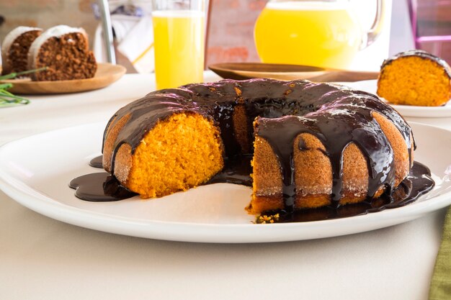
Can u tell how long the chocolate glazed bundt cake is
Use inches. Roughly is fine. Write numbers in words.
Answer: Ten inches
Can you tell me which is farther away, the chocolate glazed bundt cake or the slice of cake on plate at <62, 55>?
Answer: The slice of cake on plate
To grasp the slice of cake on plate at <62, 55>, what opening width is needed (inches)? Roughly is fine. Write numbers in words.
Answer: Three inches
